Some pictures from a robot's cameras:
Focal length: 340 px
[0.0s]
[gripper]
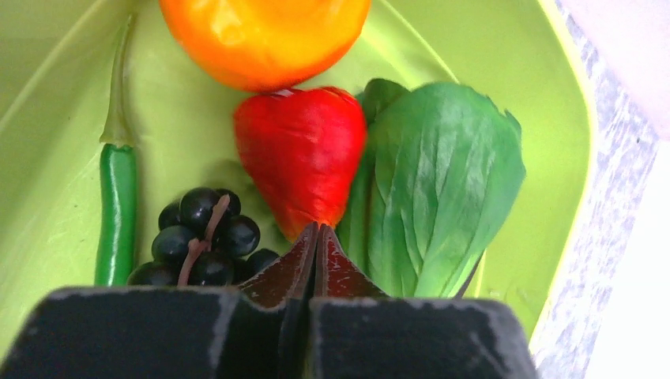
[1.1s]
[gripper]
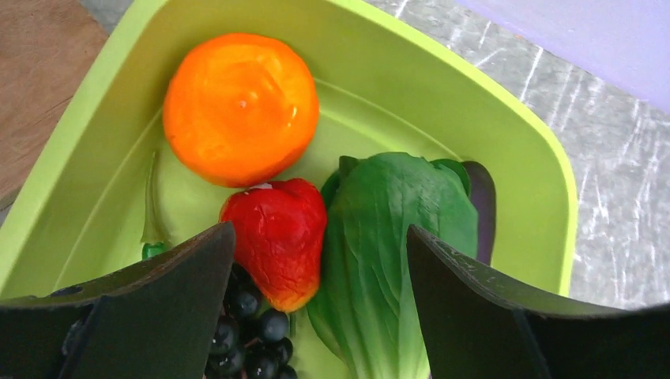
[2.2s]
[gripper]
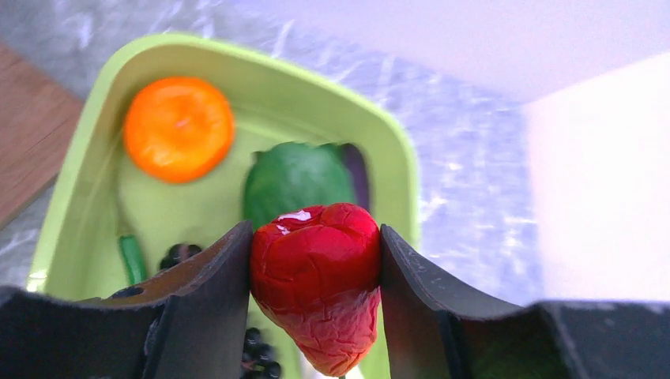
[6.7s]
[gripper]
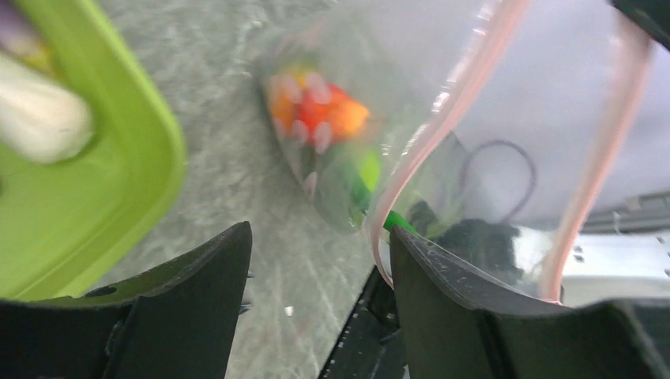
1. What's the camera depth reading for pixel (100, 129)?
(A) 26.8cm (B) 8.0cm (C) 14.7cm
(A) 26.8cm
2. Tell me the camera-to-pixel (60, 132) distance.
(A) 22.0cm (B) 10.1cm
(A) 22.0cm
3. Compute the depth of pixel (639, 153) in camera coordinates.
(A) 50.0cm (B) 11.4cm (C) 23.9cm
(A) 50.0cm
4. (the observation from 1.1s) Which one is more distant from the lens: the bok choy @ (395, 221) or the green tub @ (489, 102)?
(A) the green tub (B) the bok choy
(A) the green tub
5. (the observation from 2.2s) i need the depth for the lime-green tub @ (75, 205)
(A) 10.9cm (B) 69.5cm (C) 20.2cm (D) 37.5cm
(C) 20.2cm
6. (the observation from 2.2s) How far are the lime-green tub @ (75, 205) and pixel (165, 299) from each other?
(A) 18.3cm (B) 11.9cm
(A) 18.3cm
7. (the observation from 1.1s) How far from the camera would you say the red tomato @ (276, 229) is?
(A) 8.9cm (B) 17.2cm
(B) 17.2cm
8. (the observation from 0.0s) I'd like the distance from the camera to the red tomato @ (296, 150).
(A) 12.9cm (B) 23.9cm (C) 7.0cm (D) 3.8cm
(A) 12.9cm
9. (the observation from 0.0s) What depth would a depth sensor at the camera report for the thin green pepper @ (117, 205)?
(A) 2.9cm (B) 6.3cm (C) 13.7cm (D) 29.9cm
(C) 13.7cm
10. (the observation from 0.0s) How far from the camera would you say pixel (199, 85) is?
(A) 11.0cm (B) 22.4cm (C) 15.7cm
(C) 15.7cm
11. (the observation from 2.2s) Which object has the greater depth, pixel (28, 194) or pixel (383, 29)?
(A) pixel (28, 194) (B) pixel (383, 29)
(B) pixel (383, 29)
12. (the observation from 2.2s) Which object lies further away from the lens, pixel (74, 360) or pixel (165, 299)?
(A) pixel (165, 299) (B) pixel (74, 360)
(A) pixel (165, 299)
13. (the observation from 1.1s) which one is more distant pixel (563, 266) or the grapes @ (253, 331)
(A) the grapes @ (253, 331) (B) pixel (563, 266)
(B) pixel (563, 266)
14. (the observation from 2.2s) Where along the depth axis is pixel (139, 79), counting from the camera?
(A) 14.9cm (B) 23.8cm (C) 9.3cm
(B) 23.8cm
